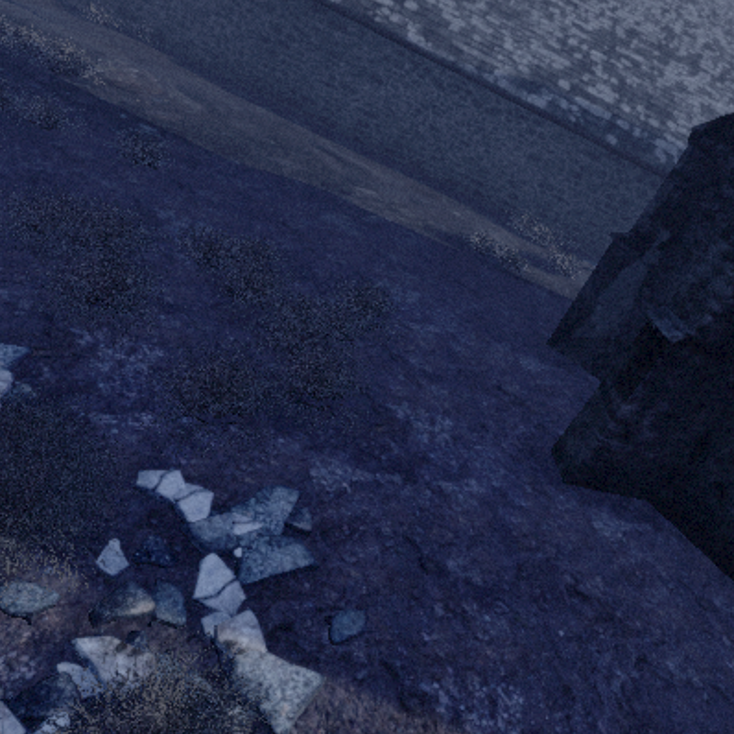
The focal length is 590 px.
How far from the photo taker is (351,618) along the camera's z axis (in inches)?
181

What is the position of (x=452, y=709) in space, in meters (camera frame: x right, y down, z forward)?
(0.65, 2.52, 4.29)

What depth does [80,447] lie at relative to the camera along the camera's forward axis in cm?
480

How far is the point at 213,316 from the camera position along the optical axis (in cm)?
736

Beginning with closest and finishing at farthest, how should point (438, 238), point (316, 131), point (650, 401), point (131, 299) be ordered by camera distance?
point (650, 401), point (131, 299), point (438, 238), point (316, 131)

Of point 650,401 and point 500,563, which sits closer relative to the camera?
point 500,563

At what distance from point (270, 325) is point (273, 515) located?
2.60m

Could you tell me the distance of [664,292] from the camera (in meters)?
8.75

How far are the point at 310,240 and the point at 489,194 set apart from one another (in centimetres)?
820

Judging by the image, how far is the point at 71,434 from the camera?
16.1 feet

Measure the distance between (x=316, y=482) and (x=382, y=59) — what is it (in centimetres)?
1345

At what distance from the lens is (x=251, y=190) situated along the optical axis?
11.0 metres

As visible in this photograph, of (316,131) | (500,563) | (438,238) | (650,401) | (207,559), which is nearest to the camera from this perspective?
(207,559)

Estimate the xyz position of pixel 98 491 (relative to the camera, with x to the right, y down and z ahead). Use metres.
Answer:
(-1.93, 0.92, 4.70)

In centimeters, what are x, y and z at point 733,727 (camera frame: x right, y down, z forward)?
(329, 324, 487)

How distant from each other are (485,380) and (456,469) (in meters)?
2.19

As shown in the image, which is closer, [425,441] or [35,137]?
[425,441]

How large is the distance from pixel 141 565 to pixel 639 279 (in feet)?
26.1

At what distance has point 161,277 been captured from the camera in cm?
704

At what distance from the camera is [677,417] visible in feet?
21.2

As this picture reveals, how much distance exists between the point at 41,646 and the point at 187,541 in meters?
1.12

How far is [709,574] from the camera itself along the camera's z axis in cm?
649

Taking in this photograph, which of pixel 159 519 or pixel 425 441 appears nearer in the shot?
pixel 159 519
